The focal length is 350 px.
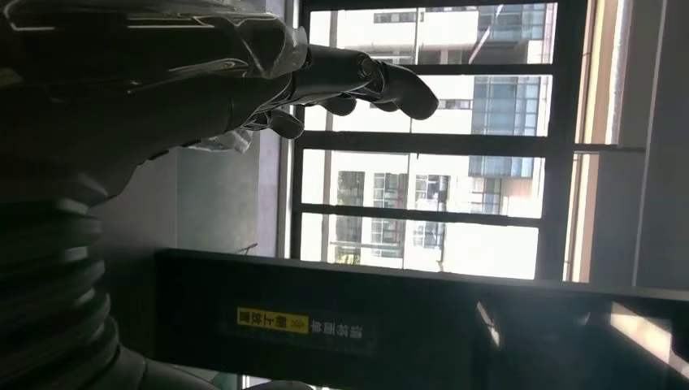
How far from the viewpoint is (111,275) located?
35.3 cm

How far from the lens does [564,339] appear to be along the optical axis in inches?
13.66
